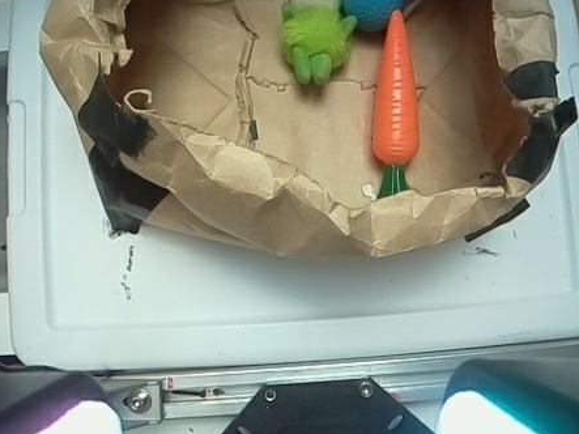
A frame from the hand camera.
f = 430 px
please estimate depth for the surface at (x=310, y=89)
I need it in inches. Around 12.0 inches.
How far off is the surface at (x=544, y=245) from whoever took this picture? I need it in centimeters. Around 29.3 centimeters.
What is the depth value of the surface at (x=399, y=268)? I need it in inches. Around 11.3 inches.
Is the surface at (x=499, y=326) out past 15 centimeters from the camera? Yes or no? Yes.
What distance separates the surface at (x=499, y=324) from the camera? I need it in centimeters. Around 28.3 centimeters.
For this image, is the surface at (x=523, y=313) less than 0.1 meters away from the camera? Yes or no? No.
